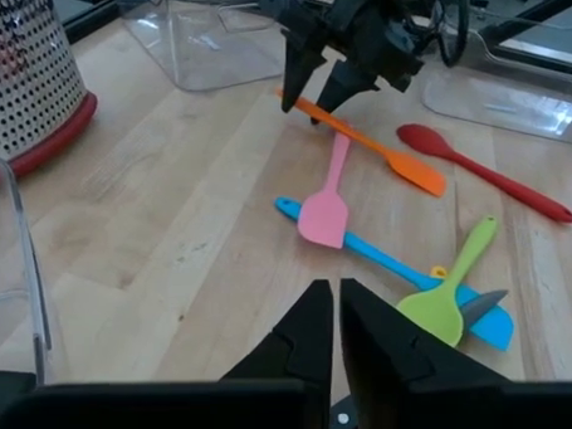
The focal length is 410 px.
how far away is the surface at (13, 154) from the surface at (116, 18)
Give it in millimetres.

349

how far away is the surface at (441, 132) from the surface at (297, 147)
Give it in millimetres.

183

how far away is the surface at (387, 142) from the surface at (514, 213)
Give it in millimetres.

147

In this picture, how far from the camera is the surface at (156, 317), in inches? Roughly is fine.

11

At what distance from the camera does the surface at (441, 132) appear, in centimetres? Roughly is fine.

48

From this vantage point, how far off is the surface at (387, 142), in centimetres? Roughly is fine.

45

